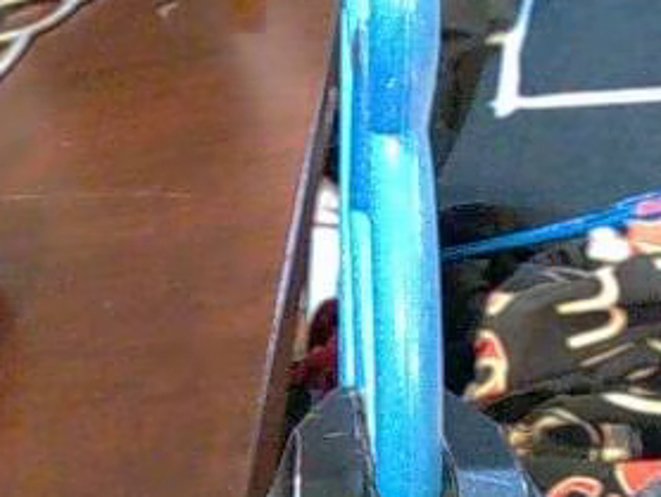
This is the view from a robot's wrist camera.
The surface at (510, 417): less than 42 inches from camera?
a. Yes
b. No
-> a
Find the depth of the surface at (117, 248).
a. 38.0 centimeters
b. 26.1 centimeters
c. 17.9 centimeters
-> a
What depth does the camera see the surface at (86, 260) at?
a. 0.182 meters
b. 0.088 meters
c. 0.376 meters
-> c
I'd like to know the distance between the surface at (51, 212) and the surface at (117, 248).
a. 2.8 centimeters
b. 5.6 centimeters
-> b
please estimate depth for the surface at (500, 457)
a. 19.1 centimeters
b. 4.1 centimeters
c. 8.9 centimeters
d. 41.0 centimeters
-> c
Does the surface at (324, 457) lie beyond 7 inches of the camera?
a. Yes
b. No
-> b
